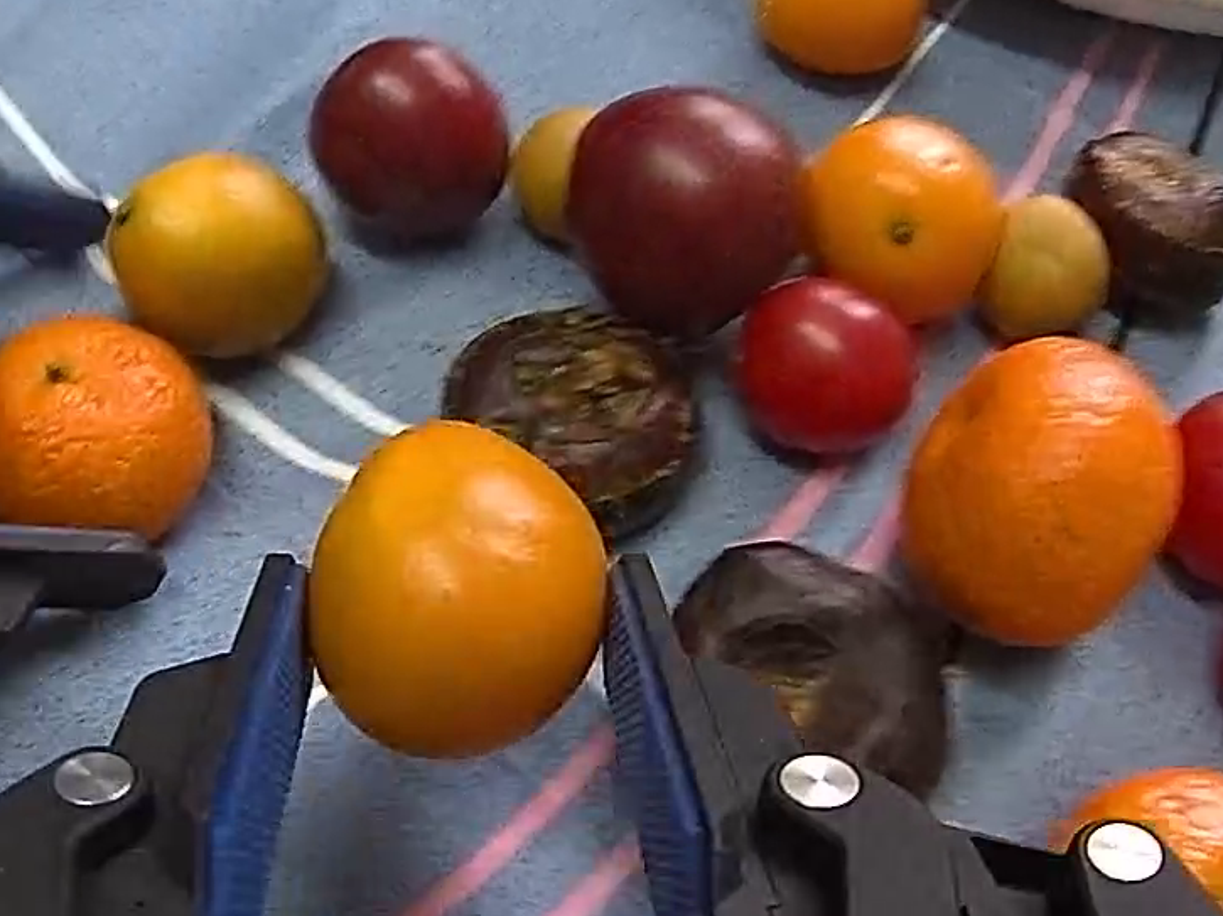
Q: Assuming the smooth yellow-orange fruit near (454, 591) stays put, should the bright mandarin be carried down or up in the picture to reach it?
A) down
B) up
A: A
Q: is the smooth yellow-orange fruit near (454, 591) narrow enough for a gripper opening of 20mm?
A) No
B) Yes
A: A
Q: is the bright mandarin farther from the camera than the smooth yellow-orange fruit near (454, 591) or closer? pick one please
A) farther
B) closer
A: A
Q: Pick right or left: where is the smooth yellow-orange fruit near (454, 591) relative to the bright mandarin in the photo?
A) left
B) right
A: B
